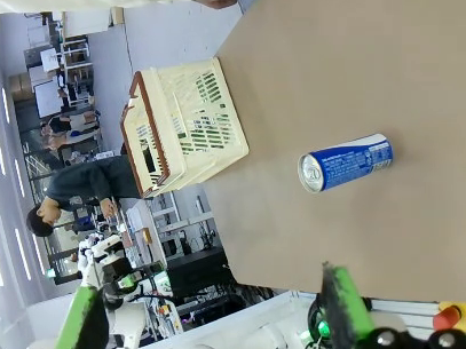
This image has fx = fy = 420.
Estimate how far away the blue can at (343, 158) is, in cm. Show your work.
Actual size ~ 5.1 cm
Edges: (340, 145), (350, 181)
Size in pixels = sqrt((350 - 340)**2 + (181 - 145)**2) = 37 px
Distance = focal length * actual size / size in pixels = 420 * 5.1 / 37 = 57.9 cm
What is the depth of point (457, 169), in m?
0.457
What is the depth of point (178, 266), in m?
3.117
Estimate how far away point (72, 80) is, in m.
5.488
